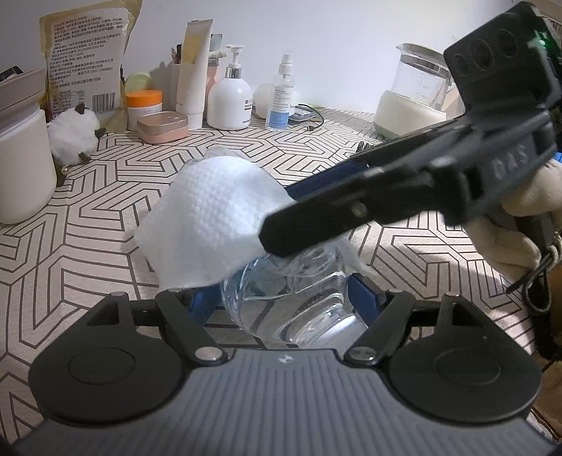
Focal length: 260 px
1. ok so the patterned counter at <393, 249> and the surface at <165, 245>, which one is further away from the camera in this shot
The patterned counter at <393, 249>, by depth.
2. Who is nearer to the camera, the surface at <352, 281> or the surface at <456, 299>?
The closer one is the surface at <456, 299>.
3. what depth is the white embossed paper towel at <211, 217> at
Looks like 0.121 metres.
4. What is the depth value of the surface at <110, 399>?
0.038 metres or so.
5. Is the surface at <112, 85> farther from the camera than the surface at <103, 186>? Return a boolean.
True
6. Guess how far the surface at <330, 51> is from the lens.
Depth: 0.570 metres.
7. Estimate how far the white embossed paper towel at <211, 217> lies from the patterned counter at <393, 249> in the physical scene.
Looks like 0.175 metres.
